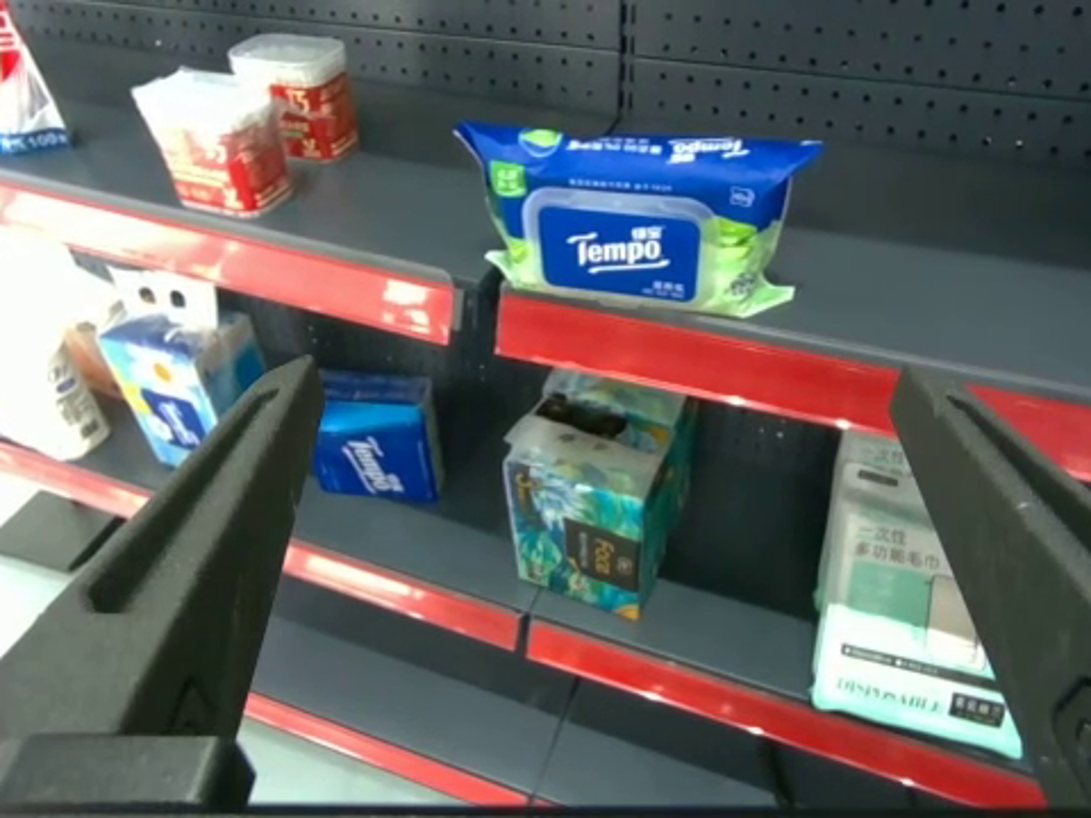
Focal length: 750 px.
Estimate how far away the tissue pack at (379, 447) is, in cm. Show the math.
True span ≈ 13.1 cm
Edge pixels: (376, 493), (385, 376)
Span in the image = √((385 − 376)² + (493 − 376)²) = 117 px
Distance = focal length × true span ÷ span in the image = 750 × 13.1 ÷ 117 = 84.0 cm
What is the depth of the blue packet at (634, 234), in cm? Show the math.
True span ≈ 9.5 cm
Edge pixels: (630, 302), (640, 134)
Span in the image = √((640 − 630)² + (302 − 134)²) = 168 px
Distance = focal length × true span ÷ span in the image = 750 × 9.5 ÷ 168 = 42.4 cm
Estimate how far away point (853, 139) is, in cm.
62.6
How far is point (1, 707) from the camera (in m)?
0.07
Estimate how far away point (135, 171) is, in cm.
59.8
